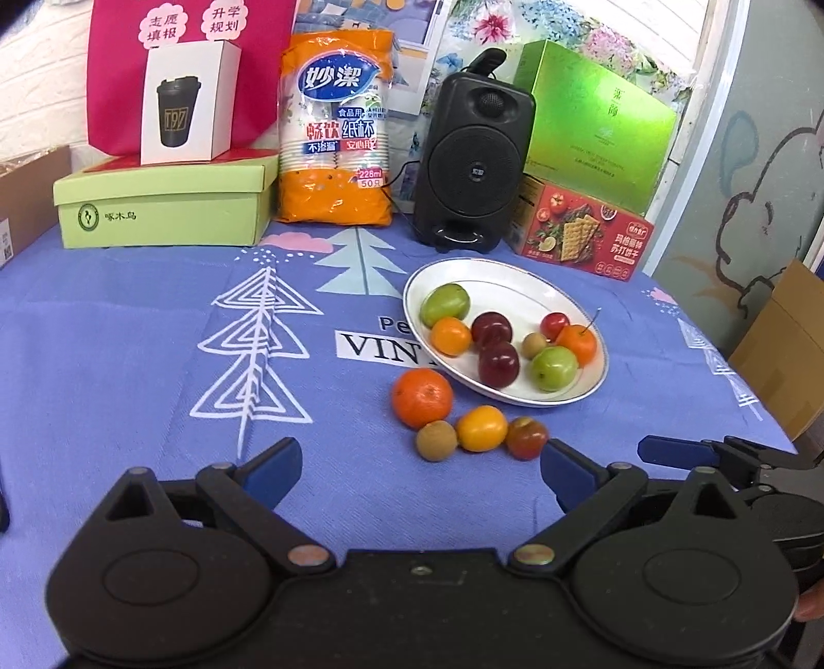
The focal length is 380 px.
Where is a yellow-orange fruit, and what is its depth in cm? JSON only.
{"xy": [482, 428], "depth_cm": 24.1}
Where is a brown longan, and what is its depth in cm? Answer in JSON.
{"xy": [436, 440], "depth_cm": 22.8}
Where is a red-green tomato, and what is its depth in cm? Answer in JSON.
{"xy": [526, 437], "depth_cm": 24.5}
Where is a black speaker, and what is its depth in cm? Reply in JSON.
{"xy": [471, 165], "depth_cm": 40.9}
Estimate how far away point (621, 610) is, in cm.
4.2
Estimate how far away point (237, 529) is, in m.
0.067
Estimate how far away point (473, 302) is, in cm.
38.7
